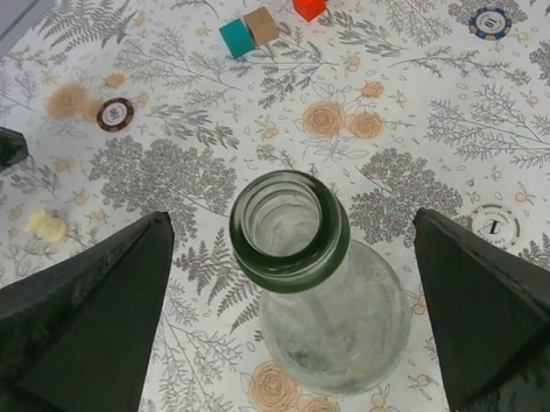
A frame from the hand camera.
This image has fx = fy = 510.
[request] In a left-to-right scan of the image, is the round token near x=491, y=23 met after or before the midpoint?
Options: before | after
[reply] after
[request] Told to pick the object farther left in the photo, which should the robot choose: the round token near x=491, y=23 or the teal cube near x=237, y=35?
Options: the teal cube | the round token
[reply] the teal cube
